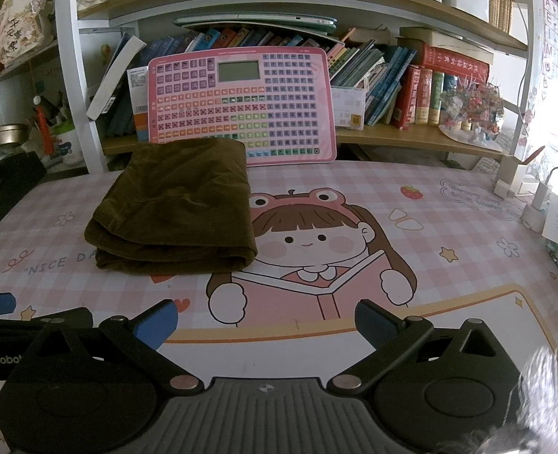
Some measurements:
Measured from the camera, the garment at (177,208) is 0.25 m away.
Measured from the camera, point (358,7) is 0.40 m away.
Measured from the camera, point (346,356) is 0.19 m away.
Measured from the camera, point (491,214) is 0.35 m away.
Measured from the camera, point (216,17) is 0.36 m away.
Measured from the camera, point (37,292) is 0.22 m away.
